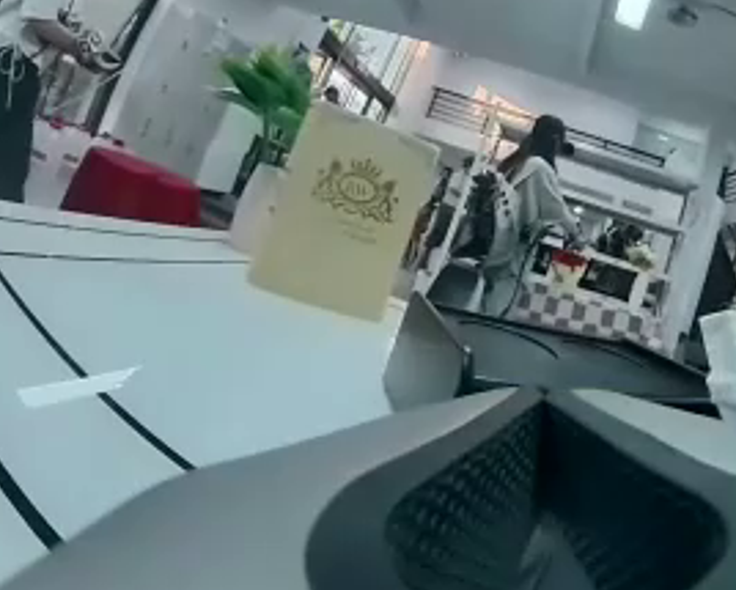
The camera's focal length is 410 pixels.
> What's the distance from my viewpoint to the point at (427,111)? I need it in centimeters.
About 446.1 cm.
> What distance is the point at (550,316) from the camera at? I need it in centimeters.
The camera is 195.7 cm from the point at (550,316).
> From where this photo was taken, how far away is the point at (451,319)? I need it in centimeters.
Somewhere near 34.3 cm.
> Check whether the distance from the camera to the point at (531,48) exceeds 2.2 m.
yes
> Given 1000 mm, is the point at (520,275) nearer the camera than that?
no
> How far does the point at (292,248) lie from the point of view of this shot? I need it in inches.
About 19.9 in.
